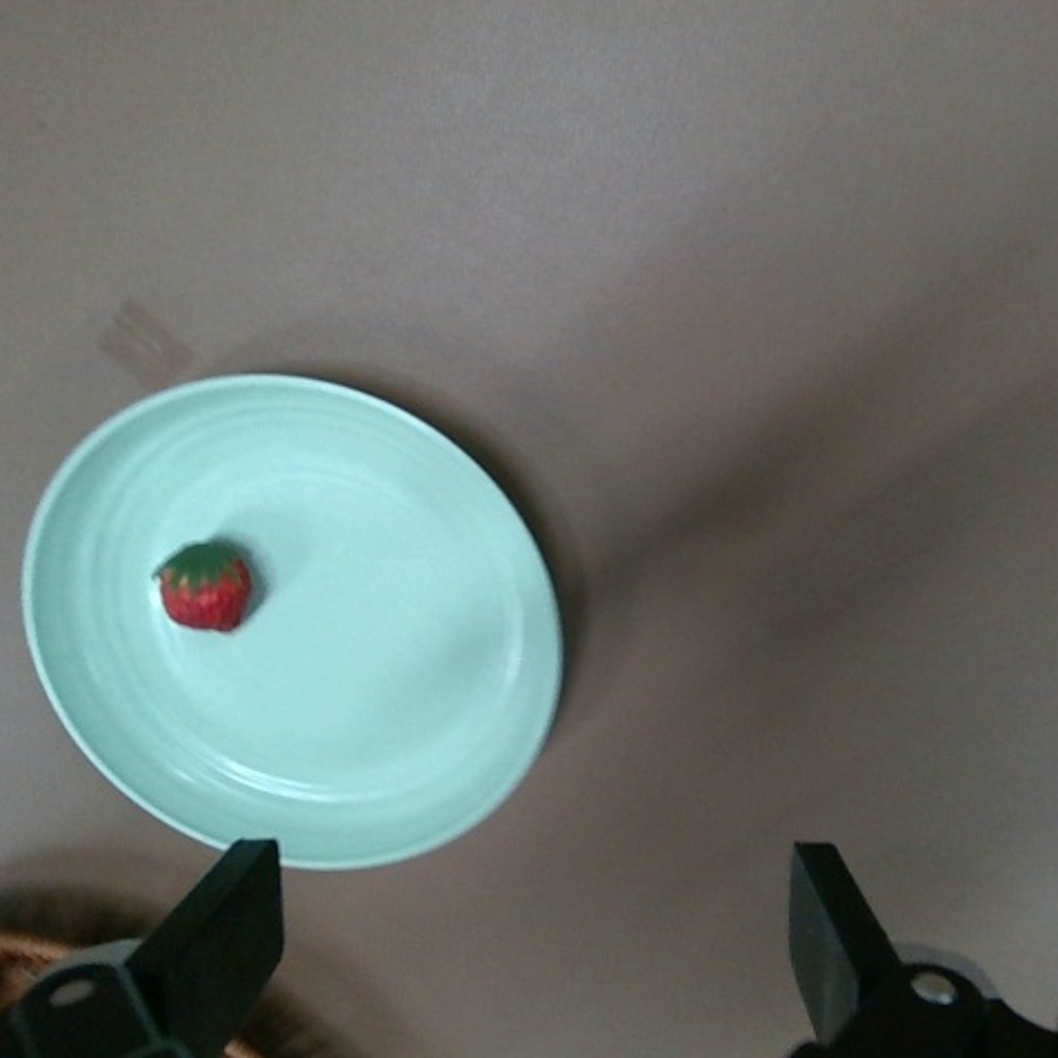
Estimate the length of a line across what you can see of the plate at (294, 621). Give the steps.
Actual size ≈ 20.0 cm
Edges: (23, 553), (559, 687)
Size in pixels = sqrt((559 - 23)^2 + (687 - 553)^2) = 552 px
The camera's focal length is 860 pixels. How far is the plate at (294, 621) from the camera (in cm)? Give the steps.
Distance from the camera = focal length * actual size / size in pixels = 860 * 20.0 / 552 = 31.2 cm
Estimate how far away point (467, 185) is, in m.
0.29
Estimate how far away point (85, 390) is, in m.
0.32
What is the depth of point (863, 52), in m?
0.27
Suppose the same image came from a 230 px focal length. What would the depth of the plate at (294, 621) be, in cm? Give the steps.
Distance from the camera = focal length * actual size / size in pixels = 230 * 20.0 / 552 = 8.3 cm
